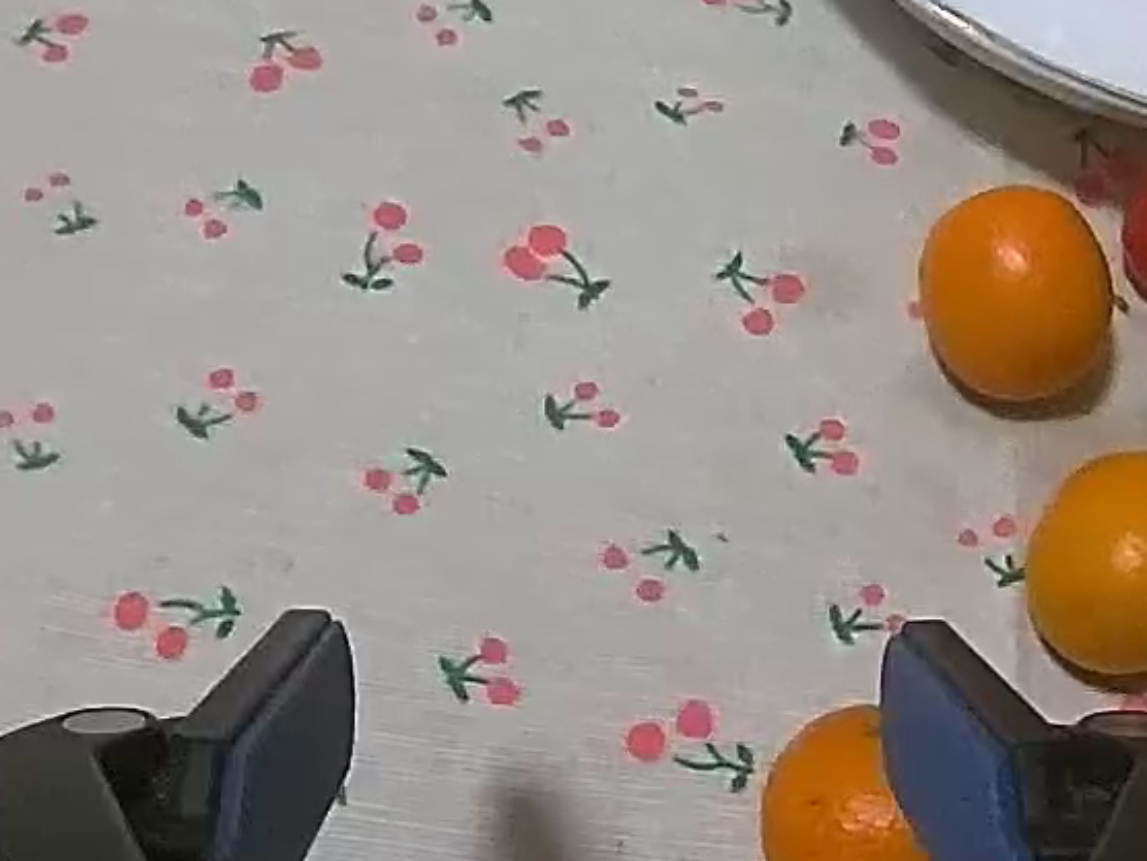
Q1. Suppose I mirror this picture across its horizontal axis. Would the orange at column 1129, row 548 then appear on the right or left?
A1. right

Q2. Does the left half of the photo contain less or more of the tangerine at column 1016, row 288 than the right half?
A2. less

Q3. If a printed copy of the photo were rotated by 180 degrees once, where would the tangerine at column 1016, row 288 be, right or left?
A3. left

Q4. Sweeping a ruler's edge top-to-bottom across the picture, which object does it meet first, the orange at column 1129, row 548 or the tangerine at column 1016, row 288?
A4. the tangerine

